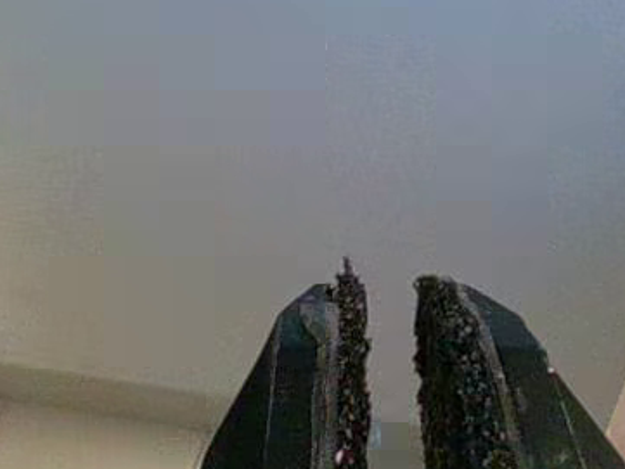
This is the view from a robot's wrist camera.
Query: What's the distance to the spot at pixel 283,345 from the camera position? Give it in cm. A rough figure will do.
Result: 9 centimetres
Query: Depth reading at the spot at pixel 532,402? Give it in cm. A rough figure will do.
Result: 8 centimetres
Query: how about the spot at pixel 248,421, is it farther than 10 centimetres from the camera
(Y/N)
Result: N
